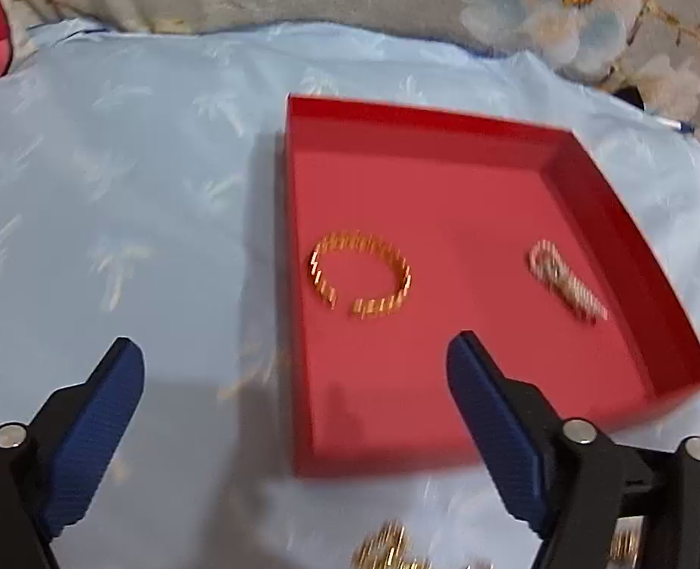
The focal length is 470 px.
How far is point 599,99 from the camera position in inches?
18.05

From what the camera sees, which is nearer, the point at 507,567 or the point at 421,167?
the point at 507,567

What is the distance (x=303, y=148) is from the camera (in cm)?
32.8

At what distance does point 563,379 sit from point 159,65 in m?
0.393

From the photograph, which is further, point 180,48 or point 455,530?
point 180,48

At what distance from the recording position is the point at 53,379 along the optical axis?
0.188 metres

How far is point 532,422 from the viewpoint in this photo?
0.272ft

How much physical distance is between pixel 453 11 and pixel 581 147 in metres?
0.204

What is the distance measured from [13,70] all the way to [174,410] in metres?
0.348

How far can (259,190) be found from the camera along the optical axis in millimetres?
297

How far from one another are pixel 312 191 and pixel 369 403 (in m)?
0.151

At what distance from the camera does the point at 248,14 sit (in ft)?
1.348

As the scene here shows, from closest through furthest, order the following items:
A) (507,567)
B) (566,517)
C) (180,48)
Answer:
(566,517) → (507,567) → (180,48)

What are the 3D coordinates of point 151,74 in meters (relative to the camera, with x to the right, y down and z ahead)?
(-0.166, -0.175, 0.337)

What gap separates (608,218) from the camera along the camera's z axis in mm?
309

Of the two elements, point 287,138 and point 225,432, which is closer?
point 225,432

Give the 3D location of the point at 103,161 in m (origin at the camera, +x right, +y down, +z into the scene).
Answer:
(-0.168, -0.080, 0.277)

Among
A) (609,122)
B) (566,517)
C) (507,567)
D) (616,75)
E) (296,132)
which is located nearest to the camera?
(566,517)

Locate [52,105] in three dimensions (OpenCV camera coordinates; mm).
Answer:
(-232, -135, 290)

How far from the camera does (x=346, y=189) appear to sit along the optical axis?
315mm

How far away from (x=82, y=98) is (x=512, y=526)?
40.6 cm

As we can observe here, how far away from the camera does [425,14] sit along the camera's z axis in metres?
0.416

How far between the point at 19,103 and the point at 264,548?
0.362 meters
